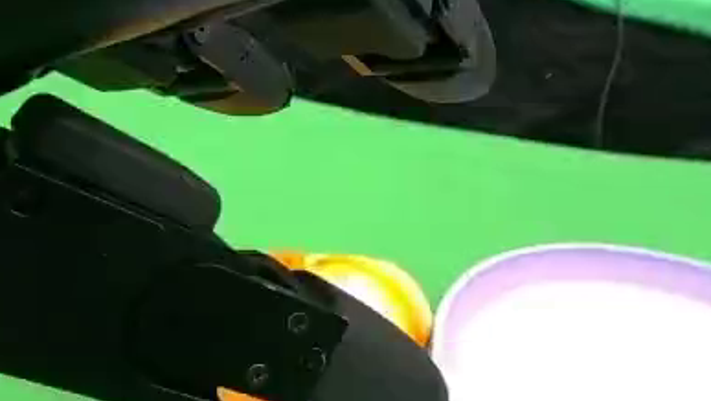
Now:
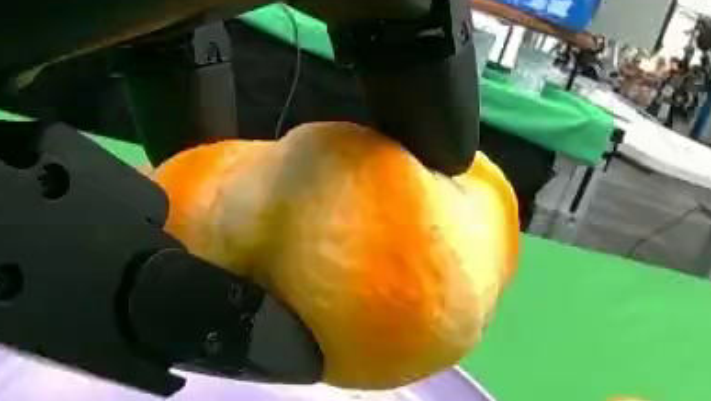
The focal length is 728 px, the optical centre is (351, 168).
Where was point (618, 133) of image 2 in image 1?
out of view
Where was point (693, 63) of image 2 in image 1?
out of view
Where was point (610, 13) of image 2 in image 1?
out of view
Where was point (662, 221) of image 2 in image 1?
out of view
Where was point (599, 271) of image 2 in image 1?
out of view
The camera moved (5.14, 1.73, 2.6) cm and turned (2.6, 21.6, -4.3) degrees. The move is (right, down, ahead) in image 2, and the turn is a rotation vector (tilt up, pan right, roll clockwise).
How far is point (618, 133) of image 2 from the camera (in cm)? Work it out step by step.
Same point in image 1: out of view, so can't triangulate
Estimated depth ≈ 97.1 cm
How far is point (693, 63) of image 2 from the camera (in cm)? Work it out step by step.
Same point in image 1: out of view, so can't triangulate
Estimated depth ≈ 534.4 cm
